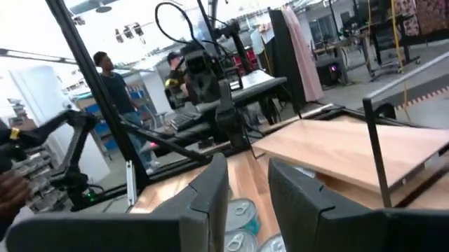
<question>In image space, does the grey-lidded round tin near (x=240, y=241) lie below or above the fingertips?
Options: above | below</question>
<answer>below</answer>
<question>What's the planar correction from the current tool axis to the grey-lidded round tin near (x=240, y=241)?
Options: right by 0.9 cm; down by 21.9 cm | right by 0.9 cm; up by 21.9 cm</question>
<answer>right by 0.9 cm; down by 21.9 cm</answer>
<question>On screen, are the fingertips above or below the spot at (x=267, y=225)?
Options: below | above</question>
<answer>above</answer>
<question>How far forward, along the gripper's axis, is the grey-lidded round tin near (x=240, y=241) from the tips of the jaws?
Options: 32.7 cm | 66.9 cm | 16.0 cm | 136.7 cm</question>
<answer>16.0 cm</answer>
